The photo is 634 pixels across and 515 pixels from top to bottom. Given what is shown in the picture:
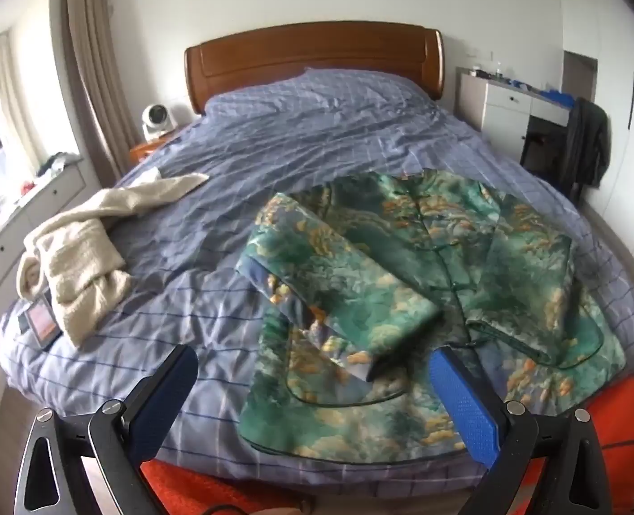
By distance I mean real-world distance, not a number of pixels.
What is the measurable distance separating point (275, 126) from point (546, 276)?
3.823 ft

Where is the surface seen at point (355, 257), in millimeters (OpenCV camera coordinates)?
(57, -1, 413)

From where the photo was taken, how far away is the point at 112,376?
308mm

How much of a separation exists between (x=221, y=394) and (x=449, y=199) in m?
0.560

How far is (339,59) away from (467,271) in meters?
1.774

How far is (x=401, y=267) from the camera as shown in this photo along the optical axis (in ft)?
1.354

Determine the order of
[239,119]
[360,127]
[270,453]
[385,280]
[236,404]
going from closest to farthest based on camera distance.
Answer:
1. [270,453]
2. [236,404]
3. [385,280]
4. [360,127]
5. [239,119]

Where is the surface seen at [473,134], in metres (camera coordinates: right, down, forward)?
(0.702, -0.559, 1.025)

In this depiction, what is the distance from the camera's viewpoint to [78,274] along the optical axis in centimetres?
41.2

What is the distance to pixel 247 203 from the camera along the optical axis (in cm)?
60.5

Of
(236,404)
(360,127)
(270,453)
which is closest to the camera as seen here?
(270,453)

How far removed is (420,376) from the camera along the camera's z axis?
0.283 m

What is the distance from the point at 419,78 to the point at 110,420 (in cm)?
216.5

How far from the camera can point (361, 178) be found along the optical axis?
618mm

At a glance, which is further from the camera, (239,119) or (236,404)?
(239,119)

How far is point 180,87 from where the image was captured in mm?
1714

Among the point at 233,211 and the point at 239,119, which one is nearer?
the point at 233,211

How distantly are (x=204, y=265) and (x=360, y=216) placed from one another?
0.996 feet

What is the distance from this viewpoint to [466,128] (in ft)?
3.654

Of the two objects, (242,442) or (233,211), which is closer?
(242,442)

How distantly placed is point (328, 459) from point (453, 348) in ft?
0.640

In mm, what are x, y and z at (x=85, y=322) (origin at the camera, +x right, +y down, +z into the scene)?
(-413, 110, 359)

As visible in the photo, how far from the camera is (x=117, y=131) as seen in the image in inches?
65.34
